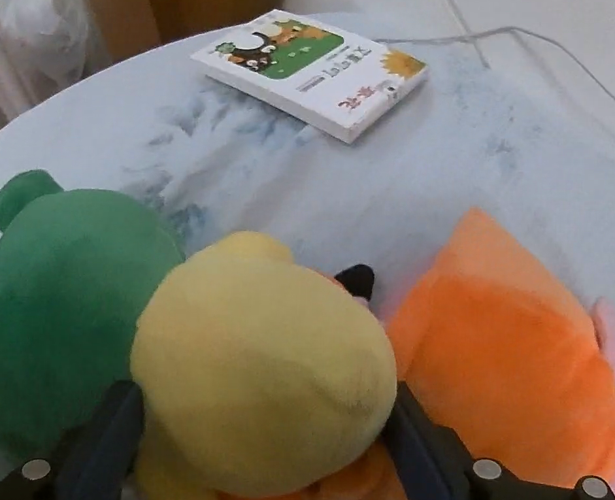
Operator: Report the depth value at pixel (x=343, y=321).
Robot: about 0.096m
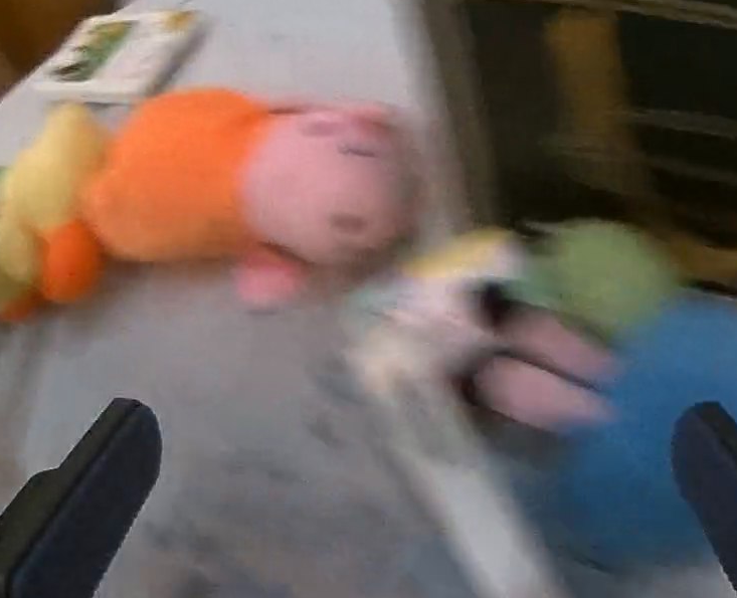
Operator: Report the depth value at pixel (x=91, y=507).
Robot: about 0.088m
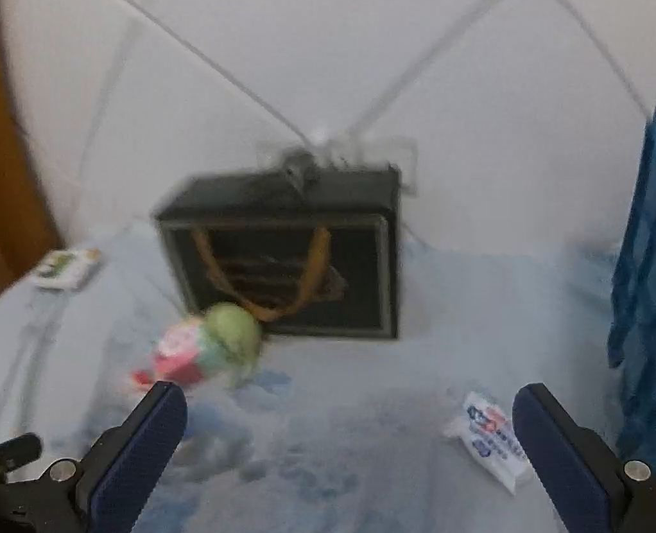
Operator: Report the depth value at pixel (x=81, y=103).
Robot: about 0.627m
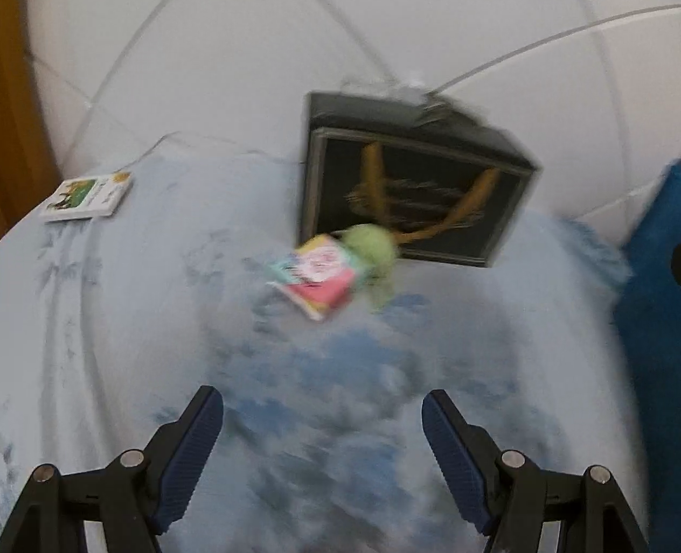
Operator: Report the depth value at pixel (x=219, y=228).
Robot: about 0.431m
